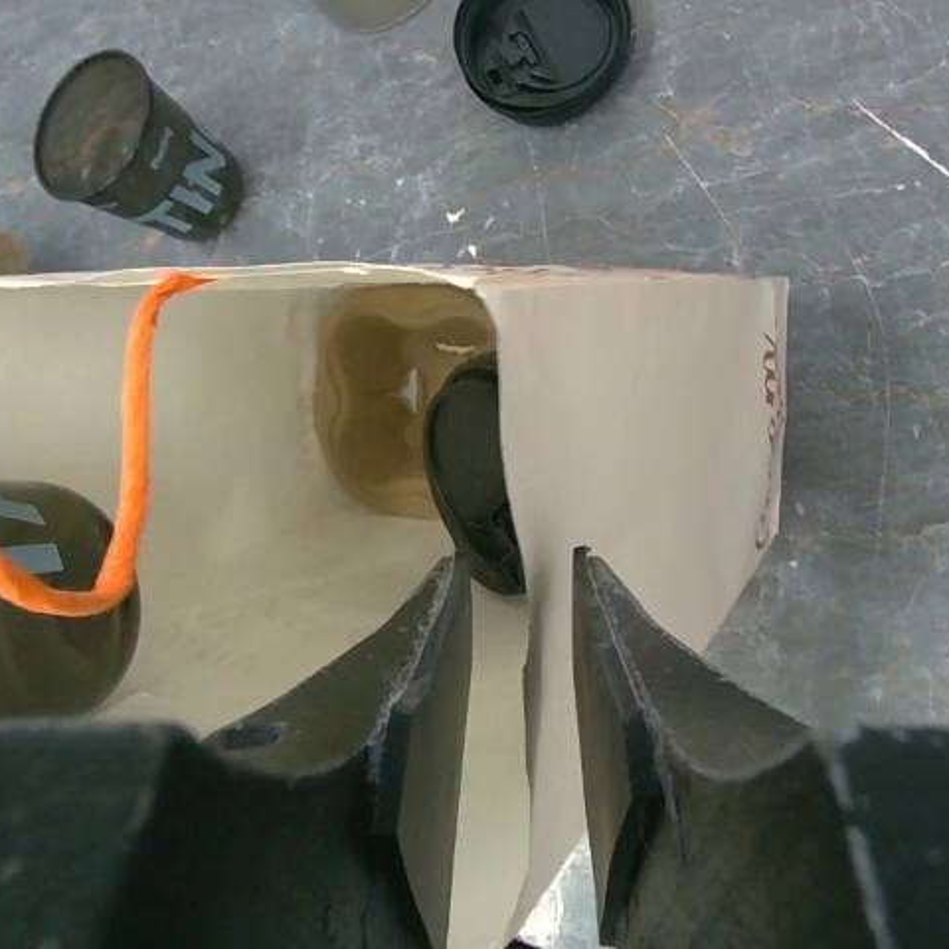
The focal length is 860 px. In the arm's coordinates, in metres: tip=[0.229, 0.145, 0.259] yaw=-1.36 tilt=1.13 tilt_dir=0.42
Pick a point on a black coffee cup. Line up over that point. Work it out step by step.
Black coffee cup: pixel (129, 159)
Where the gripper would land: (754, 621)
Gap right in the image ≈ -0.298 m
Gap up in the image ≈ 0.243 m
Image right, in the arm's axes = (cos(yaw), sin(yaw)) = (cos(-1.36), sin(-1.36)) = (0.209, -0.978)
Image up, in the arm's axes = (-sin(yaw), cos(yaw)) = (0.978, 0.209)
Move = gap right × image right + gap up × image up = -0.298 × (0.209, -0.978) + 0.243 × (0.978, 0.209) = (0.175, 0.342) m
Target = tip + move = (0.229, 0.145) + (0.175, 0.342) = (0.404, 0.487) m
Distance to move = √(0.175² + 0.342²) = 0.384 m
Lined up before the move (within 0.02 m)? 0.384 ≥ 0.02, so no
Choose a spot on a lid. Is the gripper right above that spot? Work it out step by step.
Lid: pixel (542, 48)
Where the gripper would land: (754, 621)
Gap right in the image ≈ -0.090 m
Gap up in the image ≈ 0.298 m
Image right, in the arm's axes = (cos(yaw), sin(yaw)) = (cos(-1.36), sin(-1.36)) = (0.209, -0.978)
Image up, in the arm's axes = (-sin(yaw), cos(yaw)) = (0.978, 0.209)
Move = gap right × image right + gap up × image up = -0.090 × (0.209, -0.978) + 0.298 × (0.978, 0.209) = (0.273, 0.150) m
Target = tip + move = (0.229, 0.145) + (0.273, 0.150) = (0.502, 0.295) m
Distance to move = √(0.273² + 0.150²) = 0.311 m
Lined up (within 0.02 m)? 0.311 ≥ 0.02, so no
